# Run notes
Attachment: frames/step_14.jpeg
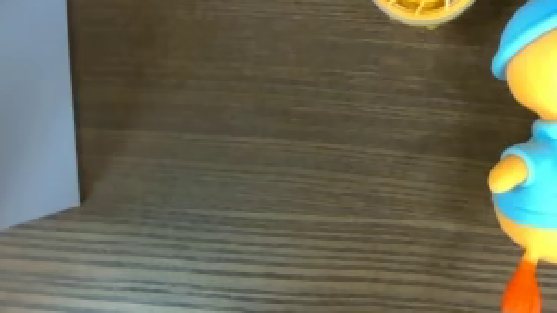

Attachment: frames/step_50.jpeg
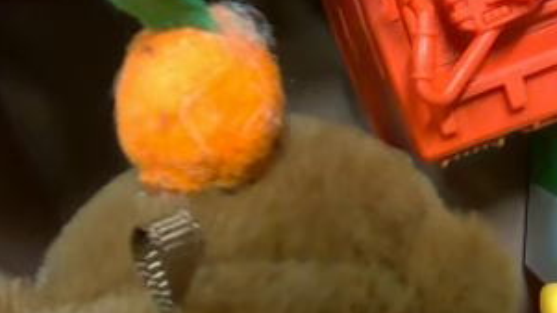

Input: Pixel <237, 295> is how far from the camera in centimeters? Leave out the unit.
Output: 6.9
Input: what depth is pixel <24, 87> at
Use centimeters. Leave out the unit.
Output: 16.0
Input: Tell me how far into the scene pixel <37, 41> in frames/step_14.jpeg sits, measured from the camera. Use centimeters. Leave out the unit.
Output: 28.4
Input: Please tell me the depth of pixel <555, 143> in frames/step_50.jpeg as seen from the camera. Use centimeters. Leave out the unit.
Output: 14.1
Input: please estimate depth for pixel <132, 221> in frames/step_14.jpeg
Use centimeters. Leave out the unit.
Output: 30.2
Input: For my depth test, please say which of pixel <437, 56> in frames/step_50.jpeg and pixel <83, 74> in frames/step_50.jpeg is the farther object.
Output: pixel <83, 74> in frames/step_50.jpeg
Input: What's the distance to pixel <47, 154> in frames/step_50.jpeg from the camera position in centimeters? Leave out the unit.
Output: 16.3
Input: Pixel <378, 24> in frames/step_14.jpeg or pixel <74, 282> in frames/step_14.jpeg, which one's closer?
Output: pixel <378, 24> in frames/step_14.jpeg
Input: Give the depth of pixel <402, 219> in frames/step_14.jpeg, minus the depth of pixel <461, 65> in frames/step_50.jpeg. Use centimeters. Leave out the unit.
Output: 17.4
